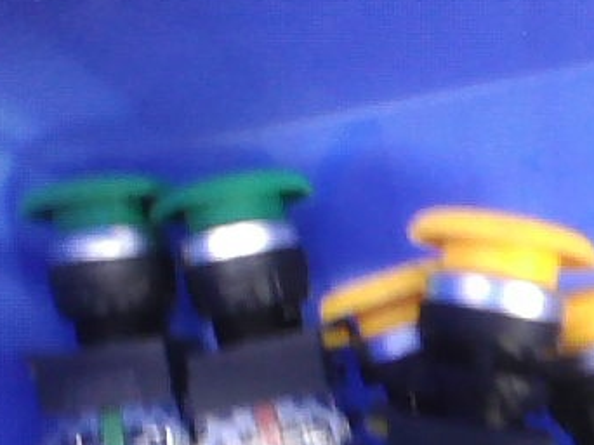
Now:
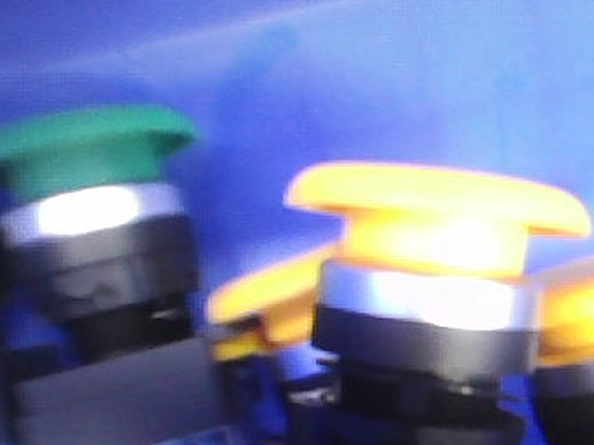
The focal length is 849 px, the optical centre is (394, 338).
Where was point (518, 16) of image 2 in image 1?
[538, 115]
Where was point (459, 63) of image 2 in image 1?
[495, 146]
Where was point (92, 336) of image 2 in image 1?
[238, 328]
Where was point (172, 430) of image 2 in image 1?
[293, 394]
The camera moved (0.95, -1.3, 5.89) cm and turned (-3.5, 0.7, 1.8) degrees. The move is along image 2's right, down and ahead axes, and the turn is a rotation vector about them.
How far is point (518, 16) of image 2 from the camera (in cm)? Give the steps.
In image 1: (538, 115)
Lens distortion: small
Corrected for the turn = (538, 115) rotated by (3.5, -0.7, -1.8) degrees = (522, 55)
Shift in y = 55 - 16 = 39 px
Pixels from centre = 55 - 338 = -283 px
Depth = (focal length * move down - pixels from centre * move ahead) / shift = (849 * (-1.3) - (-283) * 5.89) / 39 = (-1103.7 - (-1666.87)) / 39 = 563.17 / 39 = 14.4 cm
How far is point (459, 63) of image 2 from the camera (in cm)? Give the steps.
In image 1: (495, 146)
Lens distortion: small
Corrected for the turn = (495, 146) rotated by (3.5, -0.7, -1.8) degrees = (479, 88)
Shift in y = 88 - 63 = 25 px
Pixels from centre = 88 - 338 = -250 px
Depth = (focal length * move down - pixels from centre * move ahead) / shift = (849 * (-1.3) - (-250) * 5.89) / 25 = (-1103.7 - (-1472.5)) / 25 = 368.8 / 25 = 14.8 cm
